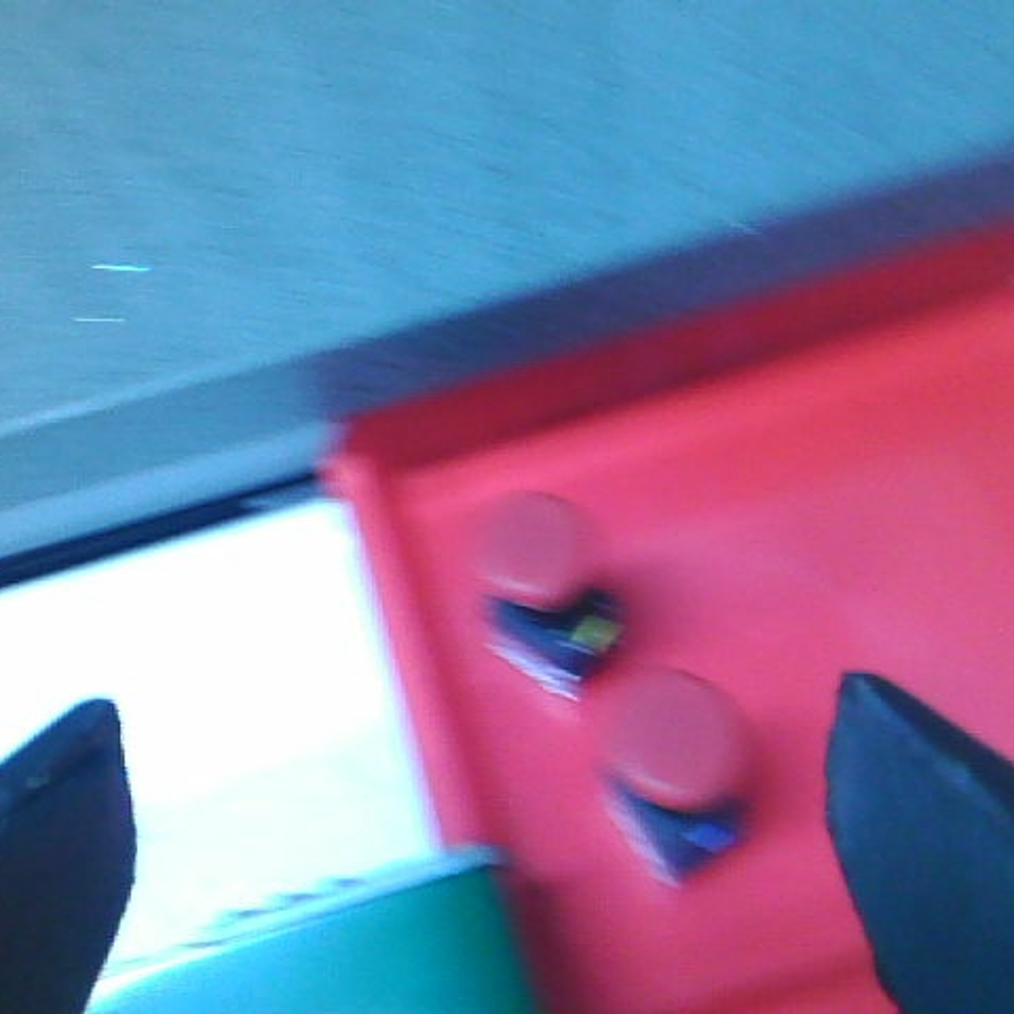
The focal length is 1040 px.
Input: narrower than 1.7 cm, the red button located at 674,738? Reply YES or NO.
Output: NO
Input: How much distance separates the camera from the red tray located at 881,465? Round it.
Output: Approx. 41 cm
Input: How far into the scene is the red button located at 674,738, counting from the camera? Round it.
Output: Approx. 28 cm
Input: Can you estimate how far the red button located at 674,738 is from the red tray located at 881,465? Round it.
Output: Approx. 18 cm
